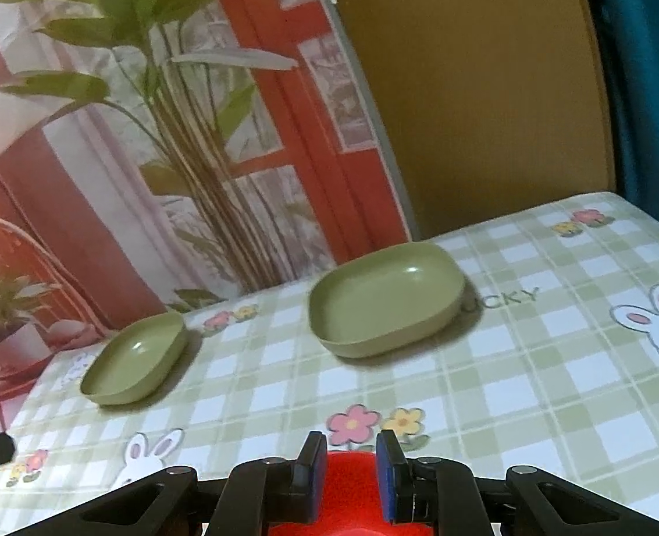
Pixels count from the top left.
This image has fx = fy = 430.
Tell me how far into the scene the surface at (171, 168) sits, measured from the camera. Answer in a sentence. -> The surface at (171, 168) lies at roughly 53.7 cm from the camera.
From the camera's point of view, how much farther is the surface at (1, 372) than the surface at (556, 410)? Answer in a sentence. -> The depth of the surface at (1, 372) minus the depth of the surface at (556, 410) comes out to 43.7 cm.
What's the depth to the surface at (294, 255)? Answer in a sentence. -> From the viewpoint of this photo, the surface at (294, 255) is 60.7 cm away.
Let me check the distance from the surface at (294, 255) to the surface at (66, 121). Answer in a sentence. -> Going straight from the surface at (294, 255) to the surface at (66, 121) covers 37.5 cm.
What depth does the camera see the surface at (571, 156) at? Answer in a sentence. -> The estimated depth of the surface at (571, 156) from the camera is 49.9 cm.
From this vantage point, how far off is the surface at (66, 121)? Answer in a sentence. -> The camera is separated from the surface at (66, 121) by 48.1 cm.
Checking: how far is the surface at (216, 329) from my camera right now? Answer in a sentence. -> The surface at (216, 329) is at a depth of 52.4 cm.
